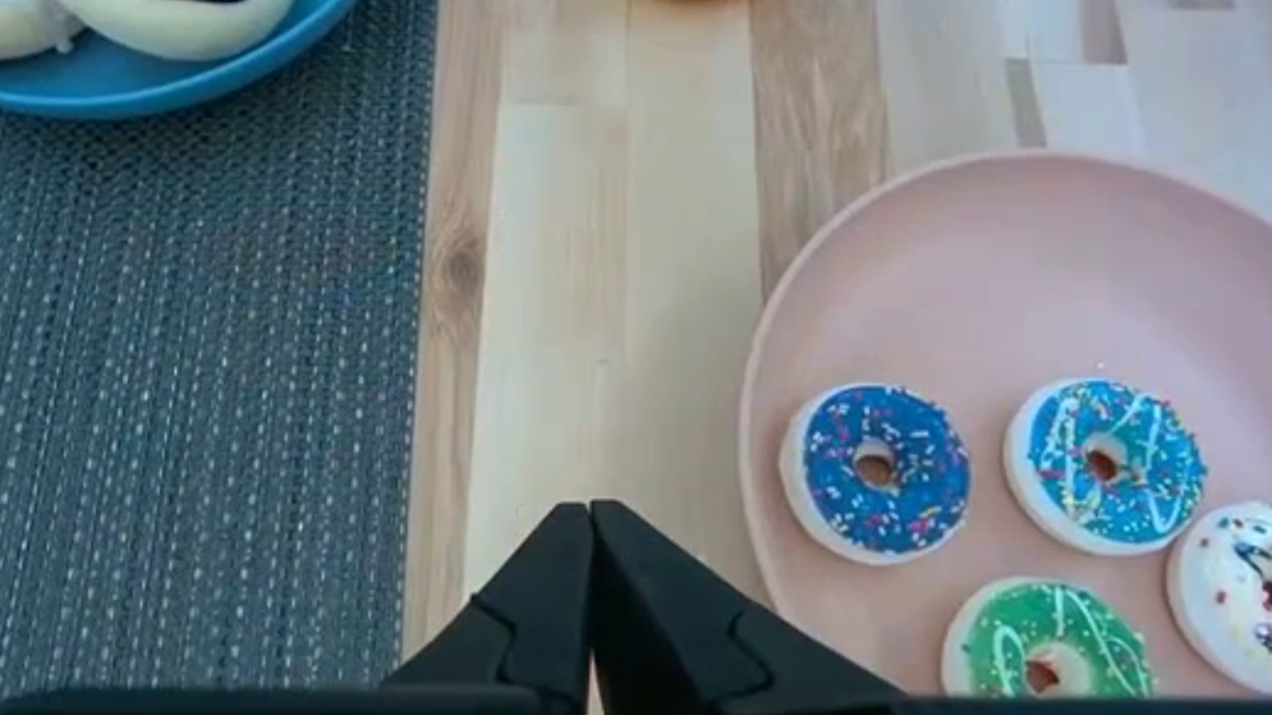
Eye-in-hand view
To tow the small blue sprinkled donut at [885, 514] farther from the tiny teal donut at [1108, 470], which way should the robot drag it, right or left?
Left.

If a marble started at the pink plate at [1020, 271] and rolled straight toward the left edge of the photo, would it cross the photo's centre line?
Yes.

